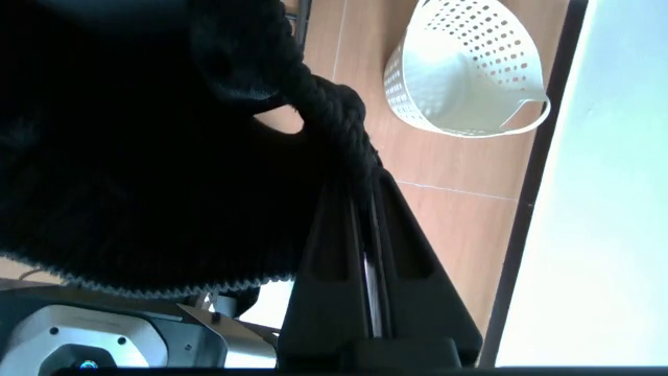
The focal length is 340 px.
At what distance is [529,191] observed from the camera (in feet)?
4.32

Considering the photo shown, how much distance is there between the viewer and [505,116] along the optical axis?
1008 mm

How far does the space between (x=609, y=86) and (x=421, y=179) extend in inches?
25.47

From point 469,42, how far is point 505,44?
14.4 centimetres

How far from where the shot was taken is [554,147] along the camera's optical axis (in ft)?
4.05

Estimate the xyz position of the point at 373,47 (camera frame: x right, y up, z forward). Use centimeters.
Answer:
(15.0, 49.4, 120.1)

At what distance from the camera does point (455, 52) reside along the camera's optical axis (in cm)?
119.6

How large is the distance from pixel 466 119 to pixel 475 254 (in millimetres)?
552

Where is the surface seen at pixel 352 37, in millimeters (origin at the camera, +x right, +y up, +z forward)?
(75, 525, 1187)

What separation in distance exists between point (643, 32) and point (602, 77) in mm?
145

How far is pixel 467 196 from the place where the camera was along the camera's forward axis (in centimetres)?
132.6

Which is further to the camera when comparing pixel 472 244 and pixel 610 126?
pixel 472 244

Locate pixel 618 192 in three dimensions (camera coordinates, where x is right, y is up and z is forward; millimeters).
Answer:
(840, -17, 983)

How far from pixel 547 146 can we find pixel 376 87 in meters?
0.68

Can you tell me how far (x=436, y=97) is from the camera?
4.065ft

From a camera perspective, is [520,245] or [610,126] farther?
[520,245]

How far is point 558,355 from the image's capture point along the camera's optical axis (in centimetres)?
110.6

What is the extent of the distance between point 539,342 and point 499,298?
0.20 metres

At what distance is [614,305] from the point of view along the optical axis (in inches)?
37.49

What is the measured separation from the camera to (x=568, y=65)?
121.2 centimetres

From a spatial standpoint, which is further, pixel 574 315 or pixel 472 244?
pixel 472 244
